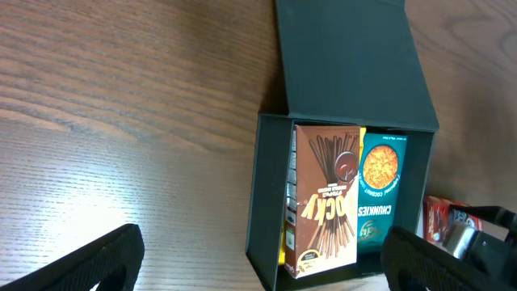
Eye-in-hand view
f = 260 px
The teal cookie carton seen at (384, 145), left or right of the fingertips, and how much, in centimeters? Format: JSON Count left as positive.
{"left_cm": -15.8}

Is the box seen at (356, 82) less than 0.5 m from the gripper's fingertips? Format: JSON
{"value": true}

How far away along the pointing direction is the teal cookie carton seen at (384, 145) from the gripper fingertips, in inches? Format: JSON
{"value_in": 9.0}

